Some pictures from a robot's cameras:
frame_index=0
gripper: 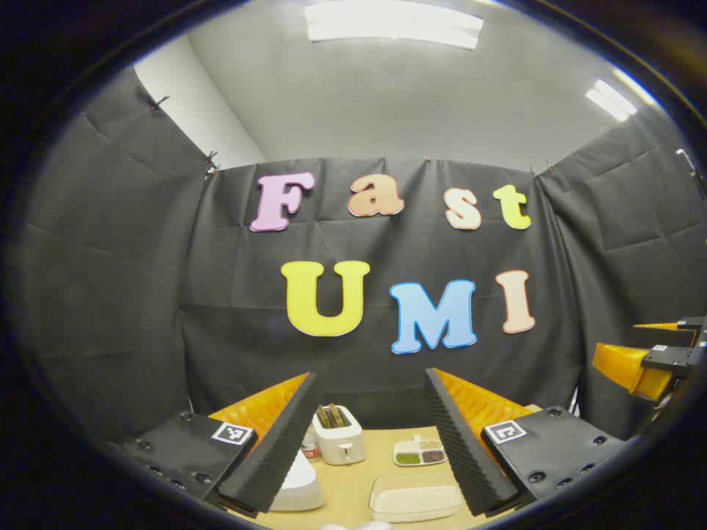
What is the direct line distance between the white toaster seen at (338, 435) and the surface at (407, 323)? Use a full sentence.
From the white toaster seen at (338, 435) to the surface at (407, 323) it is 0.549 metres.
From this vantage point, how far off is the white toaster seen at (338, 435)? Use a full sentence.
The white toaster seen at (338, 435) sits 0.502 metres from the camera.
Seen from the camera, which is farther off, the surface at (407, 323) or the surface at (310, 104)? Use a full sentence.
Of the surface at (407, 323) and the surface at (310, 104), the camera is farther from the surface at (310, 104).
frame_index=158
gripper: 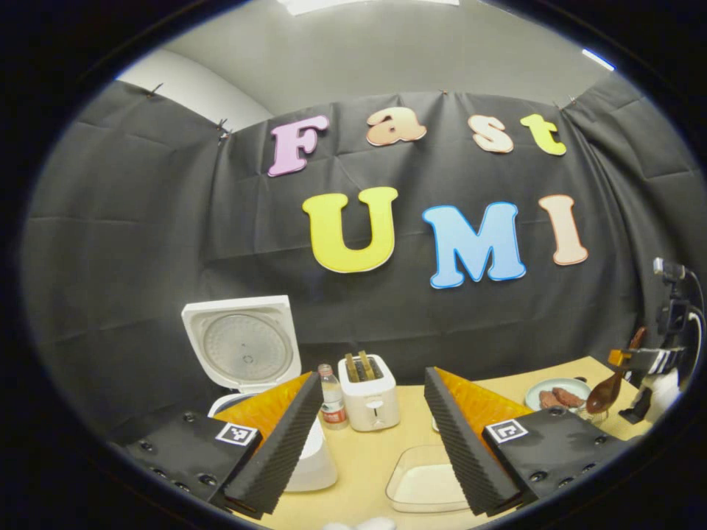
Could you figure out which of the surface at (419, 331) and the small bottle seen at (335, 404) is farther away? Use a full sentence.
From the camera's viewpoint, the farther of the surface at (419, 331) and the small bottle seen at (335, 404) is the surface at (419, 331).
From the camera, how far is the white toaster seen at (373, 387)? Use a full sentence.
The scene depth at the white toaster seen at (373, 387) is 0.490 metres.
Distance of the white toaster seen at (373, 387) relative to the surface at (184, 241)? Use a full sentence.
The Euclidean distance from the surface at (184, 241) to the white toaster seen at (373, 387) measures 0.978 metres.
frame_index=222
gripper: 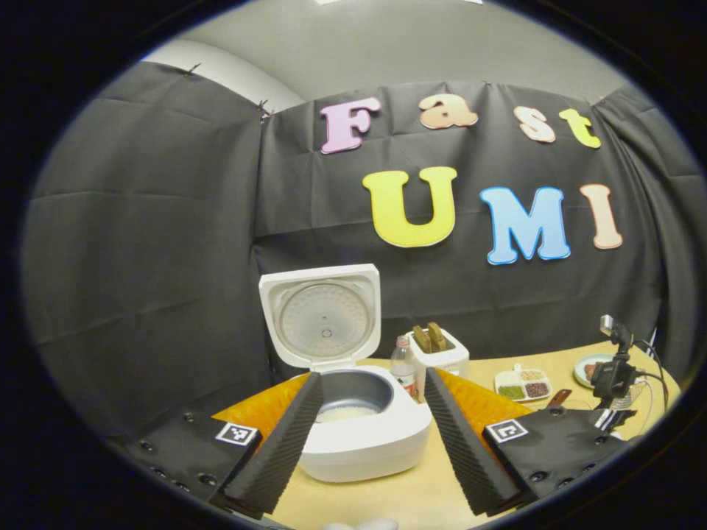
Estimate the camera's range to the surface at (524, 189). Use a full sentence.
The depth of the surface at (524, 189) is 0.687 metres.
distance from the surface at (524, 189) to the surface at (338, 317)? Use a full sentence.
The real-world distance between the surface at (524, 189) and the surface at (338, 317) is approximately 0.854 metres.
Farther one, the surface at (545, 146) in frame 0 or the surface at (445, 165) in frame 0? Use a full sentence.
As for the surface at (545, 146) in frame 0 and the surface at (445, 165) in frame 0, the farther away is the surface at (545, 146) in frame 0.
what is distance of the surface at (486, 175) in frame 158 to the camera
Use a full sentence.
From the lens, the surface at (486, 175) in frame 158 is about 0.734 metres away.
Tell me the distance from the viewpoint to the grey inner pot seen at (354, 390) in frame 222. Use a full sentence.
The estimated depth of the grey inner pot seen at (354, 390) in frame 222 from the camera is 0.519 metres.
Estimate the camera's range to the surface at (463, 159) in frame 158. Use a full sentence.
The distance between the lens and the surface at (463, 159) in frame 158 is 0.757 metres.
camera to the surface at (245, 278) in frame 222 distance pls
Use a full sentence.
The estimated depth of the surface at (245, 278) in frame 222 from the camera is 0.941 metres.
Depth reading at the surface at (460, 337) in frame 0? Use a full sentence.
The surface at (460, 337) in frame 0 lies at roughly 0.847 metres from the camera.
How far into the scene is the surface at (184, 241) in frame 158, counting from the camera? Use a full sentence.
Along the camera's viewing axis, the surface at (184, 241) in frame 158 is 0.836 metres out.
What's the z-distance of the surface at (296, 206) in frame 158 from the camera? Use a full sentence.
The distance from the camera to the surface at (296, 206) in frame 158 is 0.915 metres.
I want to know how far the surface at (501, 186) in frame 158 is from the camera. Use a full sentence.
The surface at (501, 186) in frame 158 is at a depth of 0.718 metres.
